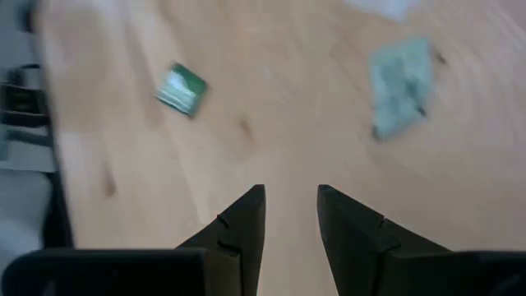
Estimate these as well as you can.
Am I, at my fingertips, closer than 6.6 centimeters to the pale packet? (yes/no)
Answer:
no
